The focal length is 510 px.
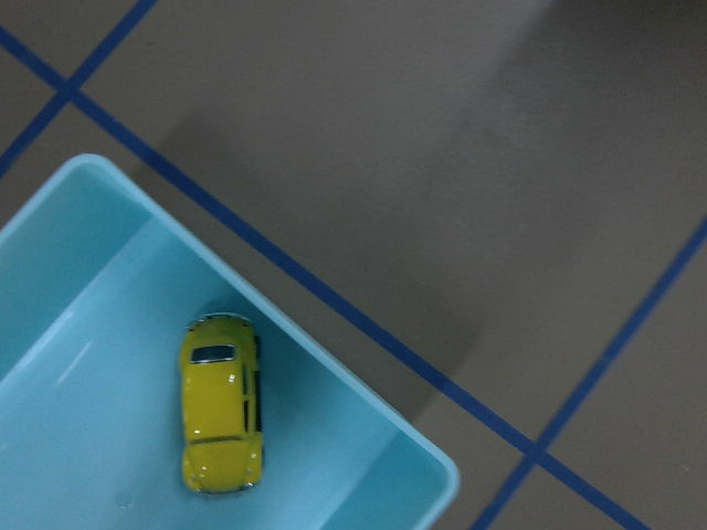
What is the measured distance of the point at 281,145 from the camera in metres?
0.36

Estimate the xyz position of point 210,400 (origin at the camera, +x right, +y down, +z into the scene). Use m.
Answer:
(-0.087, 0.084, 0.311)

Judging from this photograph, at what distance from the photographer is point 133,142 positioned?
354mm

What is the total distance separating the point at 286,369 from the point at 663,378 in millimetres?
268

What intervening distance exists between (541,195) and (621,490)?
0.710 feet

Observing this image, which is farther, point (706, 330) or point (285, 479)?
point (706, 330)

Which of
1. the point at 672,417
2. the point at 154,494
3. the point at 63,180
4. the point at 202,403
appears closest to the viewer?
the point at 63,180

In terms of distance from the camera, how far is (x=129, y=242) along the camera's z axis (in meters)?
0.35

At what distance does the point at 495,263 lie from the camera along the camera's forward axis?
362mm

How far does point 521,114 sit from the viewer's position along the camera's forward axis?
369mm

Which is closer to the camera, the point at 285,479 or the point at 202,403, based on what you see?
the point at 202,403

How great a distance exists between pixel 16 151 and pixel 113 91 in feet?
0.26

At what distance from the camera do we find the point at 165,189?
354 millimetres

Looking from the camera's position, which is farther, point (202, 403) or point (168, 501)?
point (168, 501)

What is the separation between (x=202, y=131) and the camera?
1.170 feet

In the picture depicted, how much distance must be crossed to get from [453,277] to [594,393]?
13.0cm

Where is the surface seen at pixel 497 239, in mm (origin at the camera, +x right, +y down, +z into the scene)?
(103, -17, 363)

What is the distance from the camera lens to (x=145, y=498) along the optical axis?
0.34 m

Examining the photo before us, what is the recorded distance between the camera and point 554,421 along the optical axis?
0.36 meters

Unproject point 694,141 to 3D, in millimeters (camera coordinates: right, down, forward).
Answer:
(251, -90, 375)

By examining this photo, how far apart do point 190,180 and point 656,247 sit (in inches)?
13.26

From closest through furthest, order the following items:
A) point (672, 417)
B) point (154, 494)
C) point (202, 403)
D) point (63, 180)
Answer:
point (63, 180) → point (202, 403) → point (154, 494) → point (672, 417)

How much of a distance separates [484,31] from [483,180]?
110 mm
